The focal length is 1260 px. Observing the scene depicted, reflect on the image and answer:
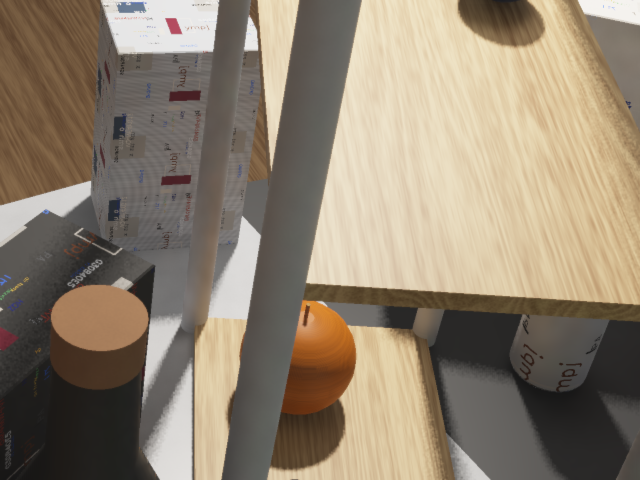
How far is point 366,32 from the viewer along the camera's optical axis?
54.6cm

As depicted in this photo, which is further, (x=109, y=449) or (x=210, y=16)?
(x=210, y=16)

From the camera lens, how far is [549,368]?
81.9 cm

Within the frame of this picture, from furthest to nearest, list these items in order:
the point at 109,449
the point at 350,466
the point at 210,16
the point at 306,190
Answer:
the point at 210,16
the point at 350,466
the point at 109,449
the point at 306,190

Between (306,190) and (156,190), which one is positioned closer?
(306,190)

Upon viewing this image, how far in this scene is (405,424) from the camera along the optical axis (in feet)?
2.560

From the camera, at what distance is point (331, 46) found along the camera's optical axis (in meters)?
0.347

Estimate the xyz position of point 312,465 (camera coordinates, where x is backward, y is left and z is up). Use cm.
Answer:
(-74.3, 0.4, -13.3)

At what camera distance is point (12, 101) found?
2602mm

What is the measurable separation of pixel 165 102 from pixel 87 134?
1.794 m

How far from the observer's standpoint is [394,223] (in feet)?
1.461

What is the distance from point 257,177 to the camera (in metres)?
2.531

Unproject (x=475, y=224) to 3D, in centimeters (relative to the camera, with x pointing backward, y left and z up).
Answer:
(-45.2, -5.6, 0.6)

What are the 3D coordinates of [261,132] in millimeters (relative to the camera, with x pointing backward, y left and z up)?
(-2655, 123, 226)

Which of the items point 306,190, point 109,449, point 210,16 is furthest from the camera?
point 210,16

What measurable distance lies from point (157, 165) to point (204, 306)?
3.95 inches

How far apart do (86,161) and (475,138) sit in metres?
2.060

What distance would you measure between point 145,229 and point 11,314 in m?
0.367

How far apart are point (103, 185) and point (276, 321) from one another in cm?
47.0

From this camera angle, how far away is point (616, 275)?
442 mm

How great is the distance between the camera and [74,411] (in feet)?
1.320

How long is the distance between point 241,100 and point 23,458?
36.7 centimetres

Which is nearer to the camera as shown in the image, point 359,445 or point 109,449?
point 109,449
